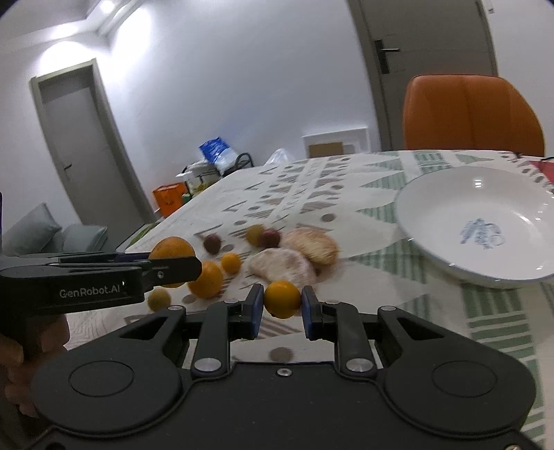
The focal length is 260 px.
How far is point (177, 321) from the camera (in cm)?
7.8
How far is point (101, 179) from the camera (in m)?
2.164
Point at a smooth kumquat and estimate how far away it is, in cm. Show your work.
Location: (282, 299)
Edge pixels: (282, 280), (282, 319)
Size in pixels = 319 − 280 = 39 px
Real size ≈ 2.0 cm
Distance = focal length × real size ÷ size in pixels = 260 × 2.0 ÷ 39 = 13.3 cm
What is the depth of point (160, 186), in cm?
262.0
